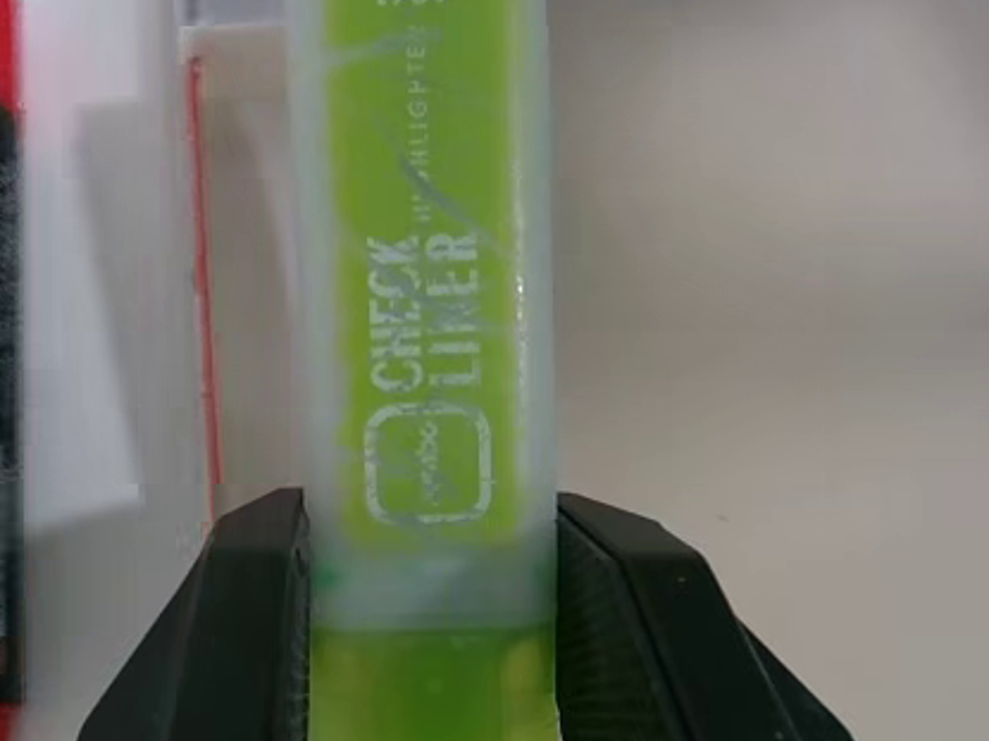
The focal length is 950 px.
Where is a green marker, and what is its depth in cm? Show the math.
Location: (418, 10)
Edges: (311, 415), (549, 408)
Size in the image = sqrt((549 - 311)**2 + (415 - 408)**2) = 238 px
Real size ~ 2.2 cm
Depth = focal length * real size / size in the image = 950 * 2.2 / 238 = 8.8 cm
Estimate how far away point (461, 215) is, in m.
0.086
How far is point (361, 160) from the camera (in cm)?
8.6
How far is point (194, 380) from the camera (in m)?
0.139
